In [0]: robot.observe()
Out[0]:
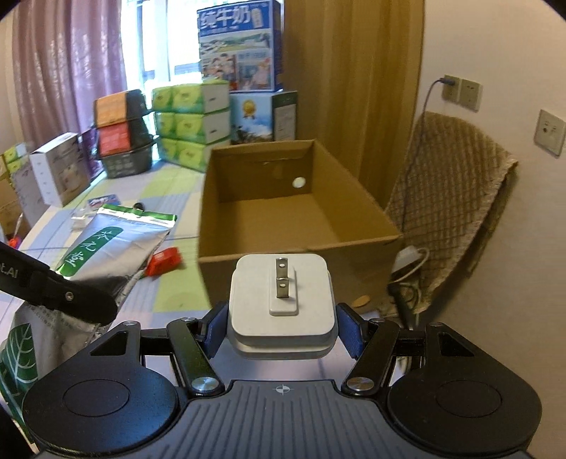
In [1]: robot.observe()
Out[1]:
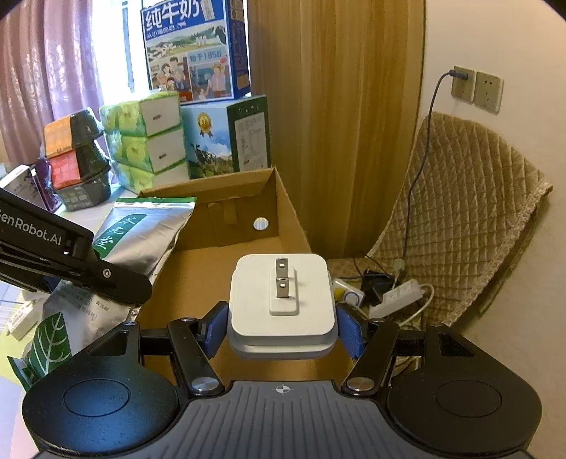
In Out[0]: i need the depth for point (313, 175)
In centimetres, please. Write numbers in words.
Fifty-six centimetres

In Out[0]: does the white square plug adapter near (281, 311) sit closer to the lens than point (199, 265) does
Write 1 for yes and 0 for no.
1

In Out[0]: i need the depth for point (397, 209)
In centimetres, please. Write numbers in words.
Ninety centimetres

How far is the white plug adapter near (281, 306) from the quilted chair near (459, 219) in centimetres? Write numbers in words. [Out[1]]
Fifty-seven centimetres

